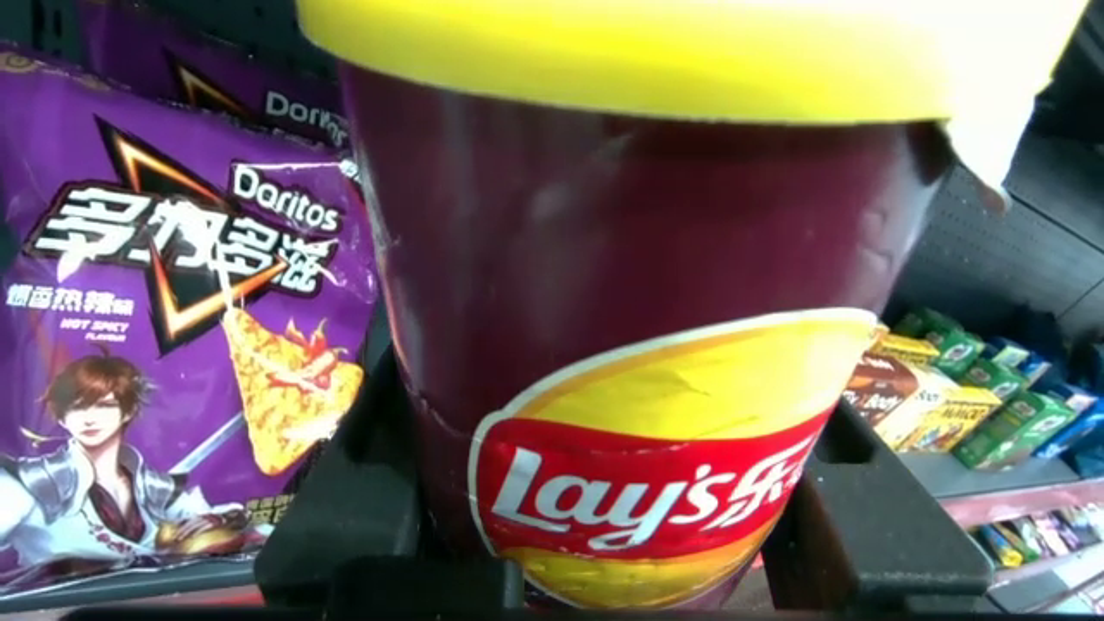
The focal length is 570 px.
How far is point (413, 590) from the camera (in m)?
0.07
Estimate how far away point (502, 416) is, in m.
0.06
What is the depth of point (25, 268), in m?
0.22
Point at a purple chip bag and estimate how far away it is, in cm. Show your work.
Pixel: (190, 283)
Edges: (188, 111), (188, 559)
Span in pixels = 559 - 111 = 448 px
Real span ~ 20.5 cm
Distance from the camera = focal length * real span / span in pixels = 570 * 20.5 / 448 = 26.1 cm
